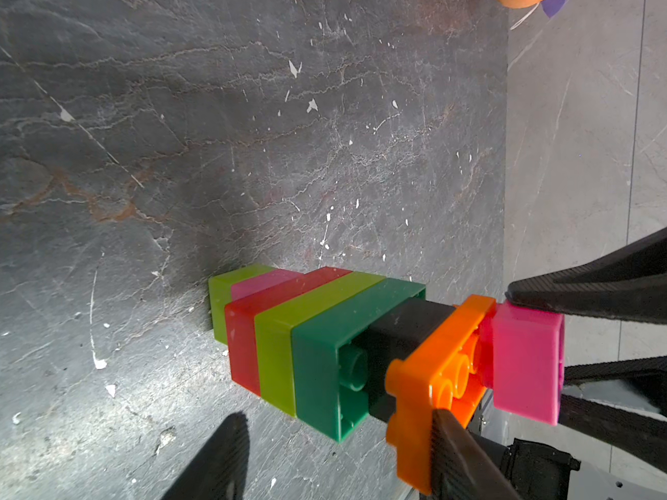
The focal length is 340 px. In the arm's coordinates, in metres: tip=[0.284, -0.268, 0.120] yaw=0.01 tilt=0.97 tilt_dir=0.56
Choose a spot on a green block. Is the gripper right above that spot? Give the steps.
Green block: pixel (326, 345)
Where the gripper would land: (161, 351)
Error right in the picture ≈ 0.006 m
Error up in the picture ≈ 0.021 m
Picture right, in the arm's axes = (cos(yaw), sin(yaw)) = (cos(0.01), sin(0.01)) = (1.000, 0.010)
Picture up, in the arm's axes = (-sin(yaw), cos(yaw)) = (-0.010, 1.000)
Move = error right * picture right + error up * picture up = 0.006 * (1.000, 0.010) + 0.021 * (-0.010, 1.000) = (0.006, 0.021) m
New position = tip + move = (0.284, -0.268) + (0.006, 0.021) = (0.290, -0.247) m
Length of the move = sqrt(0.006^2 + 0.021^2) = 0.022 m
Lined up (within 0.02 m)? 0.022 >= 0.02, so no
